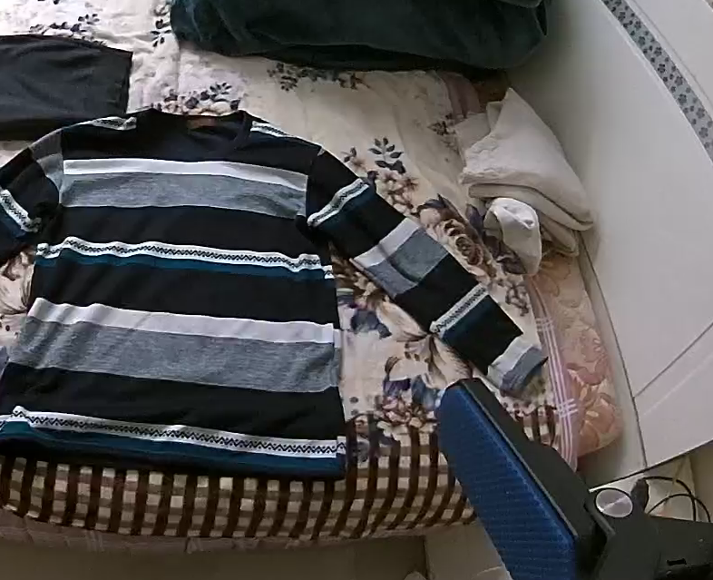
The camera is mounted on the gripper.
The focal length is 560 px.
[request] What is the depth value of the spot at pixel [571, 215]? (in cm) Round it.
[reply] 93
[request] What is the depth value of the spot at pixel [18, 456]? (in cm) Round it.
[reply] 57
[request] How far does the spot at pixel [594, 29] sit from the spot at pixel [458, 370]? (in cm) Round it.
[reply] 68
